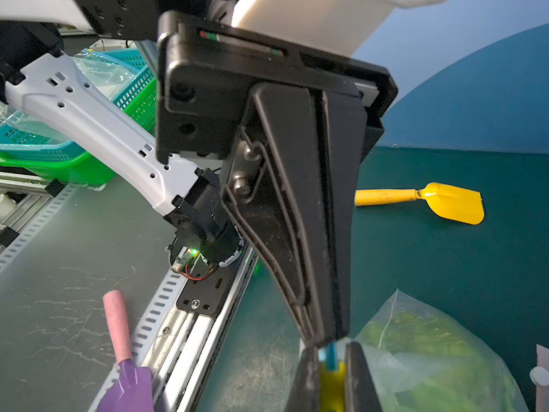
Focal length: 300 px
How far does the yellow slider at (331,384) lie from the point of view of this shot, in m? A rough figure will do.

around 0.09 meters

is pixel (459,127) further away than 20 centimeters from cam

yes

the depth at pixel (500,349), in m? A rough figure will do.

around 0.34 meters

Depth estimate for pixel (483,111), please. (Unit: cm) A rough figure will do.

around 51 centimeters

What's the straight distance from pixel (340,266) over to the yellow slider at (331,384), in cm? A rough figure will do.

around 3 centimeters

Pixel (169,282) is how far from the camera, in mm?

around 534 millimeters

